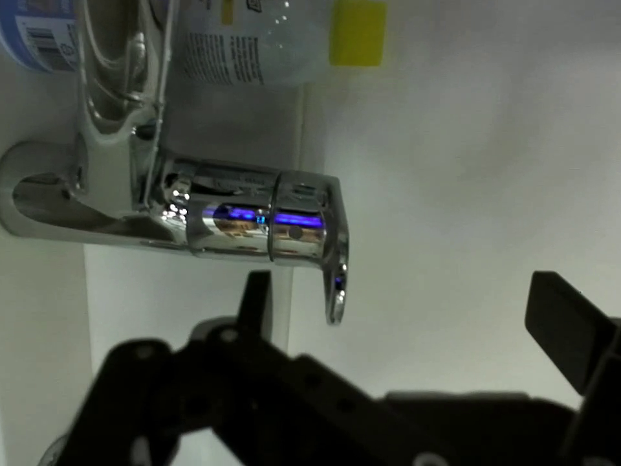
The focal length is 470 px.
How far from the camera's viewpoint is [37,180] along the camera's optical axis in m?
0.266

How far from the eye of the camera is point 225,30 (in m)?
0.236

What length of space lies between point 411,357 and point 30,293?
0.911ft

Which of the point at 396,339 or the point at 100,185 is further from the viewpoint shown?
the point at 396,339

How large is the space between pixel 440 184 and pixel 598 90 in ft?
0.369

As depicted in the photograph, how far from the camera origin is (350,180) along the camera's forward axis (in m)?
0.336

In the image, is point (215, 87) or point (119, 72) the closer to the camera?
point (119, 72)

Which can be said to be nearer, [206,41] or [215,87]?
[206,41]

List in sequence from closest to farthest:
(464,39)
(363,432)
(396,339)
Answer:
(363,432) → (464,39) → (396,339)

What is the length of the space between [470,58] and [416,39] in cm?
3.7

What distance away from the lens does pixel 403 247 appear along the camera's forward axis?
0.350 metres

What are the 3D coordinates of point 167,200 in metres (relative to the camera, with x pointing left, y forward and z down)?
(0.076, 0.251, -0.017)

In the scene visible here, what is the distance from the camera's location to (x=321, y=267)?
263 mm

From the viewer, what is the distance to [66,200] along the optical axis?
261 millimetres

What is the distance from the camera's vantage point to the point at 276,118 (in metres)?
0.318

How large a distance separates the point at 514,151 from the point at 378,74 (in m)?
0.106

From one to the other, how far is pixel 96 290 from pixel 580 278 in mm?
364

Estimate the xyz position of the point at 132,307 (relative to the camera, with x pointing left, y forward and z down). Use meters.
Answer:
(0.140, 0.375, 0.059)

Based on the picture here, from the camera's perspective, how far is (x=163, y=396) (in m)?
0.104

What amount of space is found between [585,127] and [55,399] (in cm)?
41.6

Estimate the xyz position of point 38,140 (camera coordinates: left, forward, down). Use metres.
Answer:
(0.166, 0.291, -0.056)

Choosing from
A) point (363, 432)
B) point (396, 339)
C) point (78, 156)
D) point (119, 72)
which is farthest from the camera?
point (396, 339)

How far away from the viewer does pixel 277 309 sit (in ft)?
1.207
